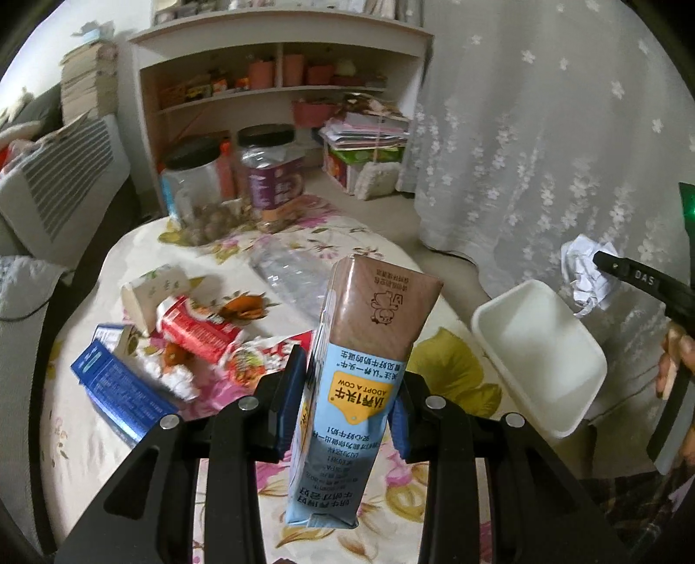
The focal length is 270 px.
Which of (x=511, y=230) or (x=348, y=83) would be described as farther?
(x=348, y=83)

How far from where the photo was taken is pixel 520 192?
19.84 inches

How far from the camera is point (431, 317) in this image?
0.323 metres

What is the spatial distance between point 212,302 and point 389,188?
0.918 metres

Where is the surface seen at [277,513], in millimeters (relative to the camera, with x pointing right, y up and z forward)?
(-55, -192, 162)

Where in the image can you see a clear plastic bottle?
(296, 277)

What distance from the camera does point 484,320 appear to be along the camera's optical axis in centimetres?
35.2

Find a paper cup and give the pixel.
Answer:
(152, 291)

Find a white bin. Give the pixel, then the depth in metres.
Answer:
(538, 346), 0.413 metres

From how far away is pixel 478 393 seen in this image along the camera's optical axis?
249 mm

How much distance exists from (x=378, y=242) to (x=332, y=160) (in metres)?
0.861

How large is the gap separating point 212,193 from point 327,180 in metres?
0.899

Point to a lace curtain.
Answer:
(542, 130)

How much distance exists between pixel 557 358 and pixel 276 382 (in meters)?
0.520

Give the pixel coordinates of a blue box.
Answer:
(117, 386)

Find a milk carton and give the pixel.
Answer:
[356,368]

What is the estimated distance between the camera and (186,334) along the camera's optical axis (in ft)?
0.756

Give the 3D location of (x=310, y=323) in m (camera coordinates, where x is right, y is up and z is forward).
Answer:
(-0.037, -0.042, 0.307)

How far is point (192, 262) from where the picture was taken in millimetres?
360

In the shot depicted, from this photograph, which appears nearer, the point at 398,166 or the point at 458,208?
the point at 458,208

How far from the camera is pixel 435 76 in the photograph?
62.2 centimetres

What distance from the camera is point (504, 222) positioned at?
58.2cm

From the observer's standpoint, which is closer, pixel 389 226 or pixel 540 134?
pixel 540 134
